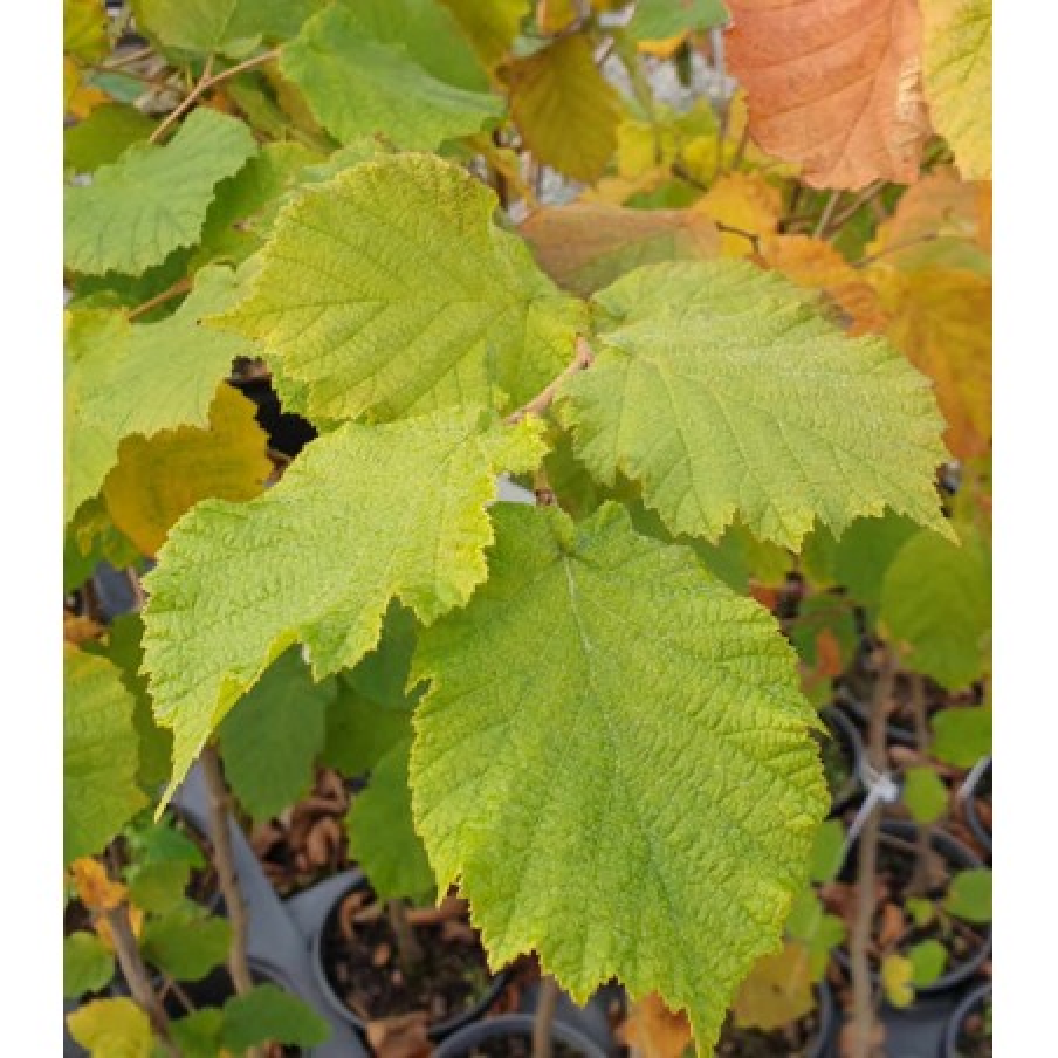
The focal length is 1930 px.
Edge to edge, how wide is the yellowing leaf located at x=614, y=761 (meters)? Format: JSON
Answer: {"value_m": 0.094}
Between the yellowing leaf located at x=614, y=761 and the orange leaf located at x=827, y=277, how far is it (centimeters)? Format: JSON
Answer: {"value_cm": 22.2}
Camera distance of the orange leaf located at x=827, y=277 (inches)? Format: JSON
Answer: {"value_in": 23.9}
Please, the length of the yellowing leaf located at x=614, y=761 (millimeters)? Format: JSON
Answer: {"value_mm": 133}
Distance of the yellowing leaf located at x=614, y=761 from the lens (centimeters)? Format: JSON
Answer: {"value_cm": 44.6}
